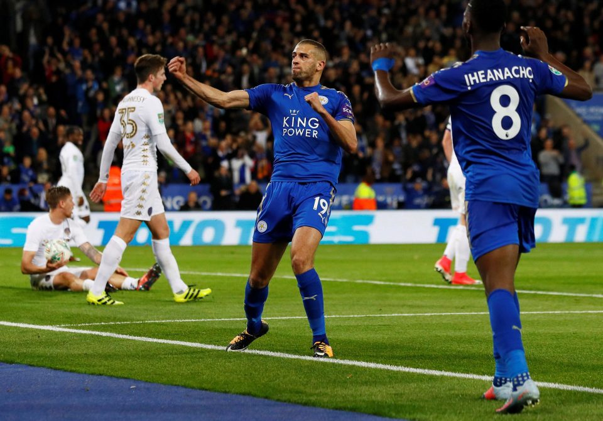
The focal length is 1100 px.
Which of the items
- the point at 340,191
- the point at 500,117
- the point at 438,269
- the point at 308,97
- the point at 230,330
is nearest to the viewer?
the point at 500,117

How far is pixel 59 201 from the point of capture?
1273 cm

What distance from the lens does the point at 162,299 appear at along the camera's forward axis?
12.3m

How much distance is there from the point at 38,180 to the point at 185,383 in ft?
61.3

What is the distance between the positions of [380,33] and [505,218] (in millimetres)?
28160

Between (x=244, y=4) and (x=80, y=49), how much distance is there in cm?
609

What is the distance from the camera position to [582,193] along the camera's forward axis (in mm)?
29250

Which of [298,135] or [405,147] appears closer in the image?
[298,135]

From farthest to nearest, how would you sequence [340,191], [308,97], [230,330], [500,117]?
1. [340,191]
2. [230,330]
3. [308,97]
4. [500,117]

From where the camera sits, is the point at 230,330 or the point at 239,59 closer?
the point at 230,330

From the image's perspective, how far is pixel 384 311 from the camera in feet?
36.2

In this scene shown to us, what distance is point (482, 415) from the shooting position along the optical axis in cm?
562

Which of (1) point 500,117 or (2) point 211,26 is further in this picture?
(2) point 211,26

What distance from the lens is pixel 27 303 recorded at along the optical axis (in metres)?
11.8

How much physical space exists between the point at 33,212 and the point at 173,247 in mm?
3010

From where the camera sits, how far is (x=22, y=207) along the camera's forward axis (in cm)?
2423

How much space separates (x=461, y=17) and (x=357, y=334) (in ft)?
89.4

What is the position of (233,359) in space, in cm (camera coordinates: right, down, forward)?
(-47, 104, 766)

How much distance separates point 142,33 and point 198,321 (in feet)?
67.4

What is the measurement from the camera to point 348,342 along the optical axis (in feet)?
28.2

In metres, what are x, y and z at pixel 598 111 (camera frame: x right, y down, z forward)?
(9.30, -3.09, 34.47)

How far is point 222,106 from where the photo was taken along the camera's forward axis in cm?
802

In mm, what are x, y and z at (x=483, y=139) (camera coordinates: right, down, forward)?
(992, -385, 6016)
